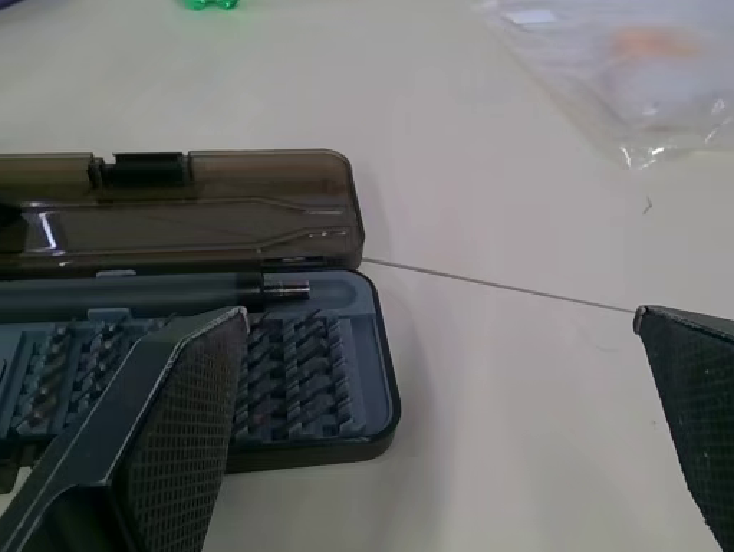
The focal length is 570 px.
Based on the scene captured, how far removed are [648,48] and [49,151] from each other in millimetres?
429

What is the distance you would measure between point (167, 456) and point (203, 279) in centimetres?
15.6

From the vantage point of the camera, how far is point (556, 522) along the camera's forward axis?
0.174 m

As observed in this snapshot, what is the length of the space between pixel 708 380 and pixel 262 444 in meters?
0.129

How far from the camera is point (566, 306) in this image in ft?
0.816

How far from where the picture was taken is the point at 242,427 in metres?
0.175

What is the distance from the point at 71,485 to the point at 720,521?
8.2 centimetres

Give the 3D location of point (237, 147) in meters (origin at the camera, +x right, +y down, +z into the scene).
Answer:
(-0.069, -0.069, 0.305)

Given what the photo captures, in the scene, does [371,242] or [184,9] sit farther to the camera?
[184,9]

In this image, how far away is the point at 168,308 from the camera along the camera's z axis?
207 mm

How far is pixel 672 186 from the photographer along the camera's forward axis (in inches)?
12.90

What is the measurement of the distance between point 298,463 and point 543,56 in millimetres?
366

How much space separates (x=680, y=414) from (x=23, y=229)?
253 mm

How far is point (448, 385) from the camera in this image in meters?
0.211

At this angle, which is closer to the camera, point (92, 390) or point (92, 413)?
point (92, 413)

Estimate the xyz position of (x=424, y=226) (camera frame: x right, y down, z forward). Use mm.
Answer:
(28, -24, 276)

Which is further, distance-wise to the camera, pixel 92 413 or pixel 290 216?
pixel 290 216

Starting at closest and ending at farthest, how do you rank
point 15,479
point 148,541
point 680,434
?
point 148,541, point 680,434, point 15,479

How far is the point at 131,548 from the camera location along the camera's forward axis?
0.059m

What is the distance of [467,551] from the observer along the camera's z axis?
0.551ft

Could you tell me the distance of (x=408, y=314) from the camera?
236 mm

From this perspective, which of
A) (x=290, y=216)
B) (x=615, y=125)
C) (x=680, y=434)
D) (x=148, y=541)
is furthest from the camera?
(x=615, y=125)

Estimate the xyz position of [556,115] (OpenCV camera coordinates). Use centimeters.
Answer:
(12.1, -10.2, 36.7)
